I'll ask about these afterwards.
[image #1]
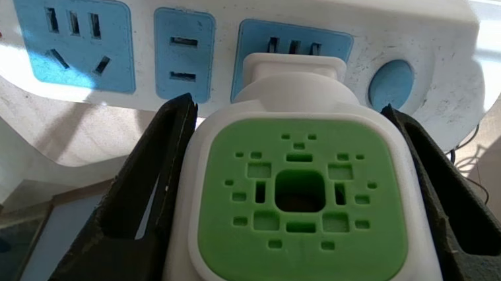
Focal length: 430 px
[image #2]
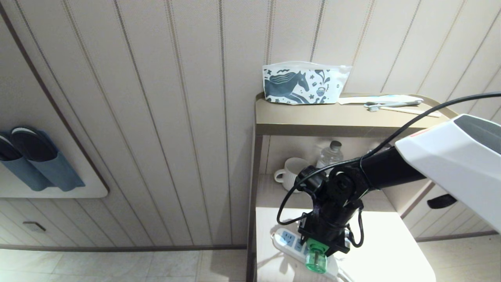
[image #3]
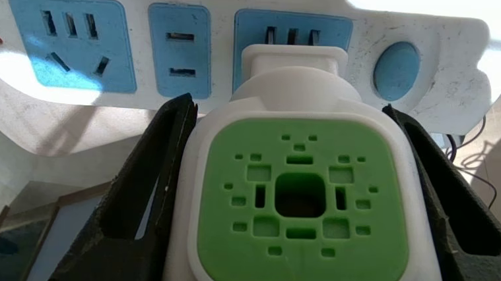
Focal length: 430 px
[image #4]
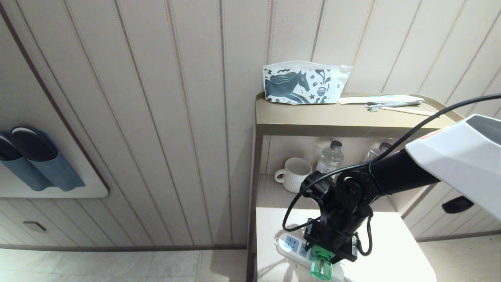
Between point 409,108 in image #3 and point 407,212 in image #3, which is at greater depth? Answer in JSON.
{"value": "point 409,108 in image #3"}
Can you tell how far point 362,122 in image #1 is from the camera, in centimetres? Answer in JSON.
{"value_cm": 9.2}
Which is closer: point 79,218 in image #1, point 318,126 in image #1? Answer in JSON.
{"value": "point 318,126 in image #1"}
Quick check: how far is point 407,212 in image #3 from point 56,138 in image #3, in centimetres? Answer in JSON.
{"value_cm": 19.1}
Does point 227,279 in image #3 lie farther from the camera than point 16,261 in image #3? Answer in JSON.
{"value": false}
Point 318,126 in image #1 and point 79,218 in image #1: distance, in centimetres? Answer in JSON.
{"value_cm": 153.5}
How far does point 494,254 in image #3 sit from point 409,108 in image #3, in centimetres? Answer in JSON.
{"value_cm": 8.0}
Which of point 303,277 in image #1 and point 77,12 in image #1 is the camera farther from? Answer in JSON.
{"value": "point 77,12 in image #1"}
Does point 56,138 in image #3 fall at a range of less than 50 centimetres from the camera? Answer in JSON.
{"value": true}
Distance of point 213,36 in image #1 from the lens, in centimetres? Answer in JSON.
{"value_cm": 13.9}
